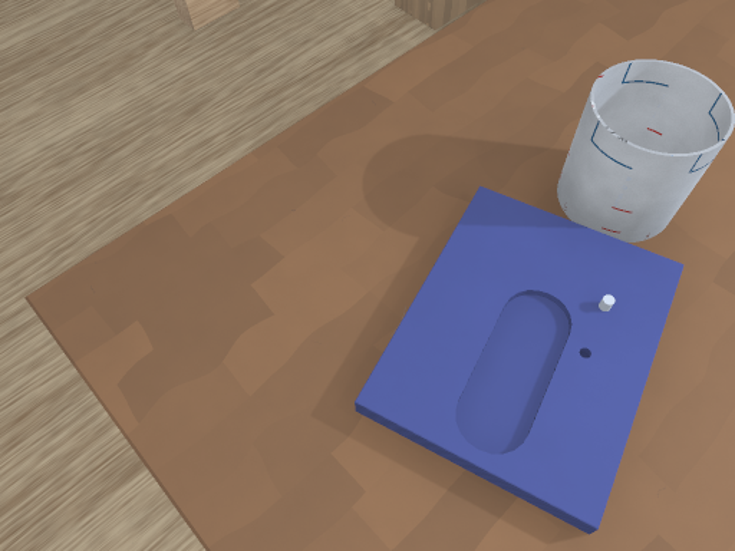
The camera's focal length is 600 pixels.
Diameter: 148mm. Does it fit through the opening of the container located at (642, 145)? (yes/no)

No

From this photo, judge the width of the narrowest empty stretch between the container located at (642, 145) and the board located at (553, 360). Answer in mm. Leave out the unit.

8

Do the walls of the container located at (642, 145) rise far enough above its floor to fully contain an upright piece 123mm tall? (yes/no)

No

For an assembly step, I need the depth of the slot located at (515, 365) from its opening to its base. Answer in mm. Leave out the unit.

6

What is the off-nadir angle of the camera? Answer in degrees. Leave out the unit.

32

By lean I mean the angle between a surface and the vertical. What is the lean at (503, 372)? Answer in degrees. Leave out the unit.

90

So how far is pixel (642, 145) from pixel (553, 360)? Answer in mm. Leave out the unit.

188

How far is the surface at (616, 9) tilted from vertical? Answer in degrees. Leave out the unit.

90

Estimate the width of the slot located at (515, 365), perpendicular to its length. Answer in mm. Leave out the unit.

42

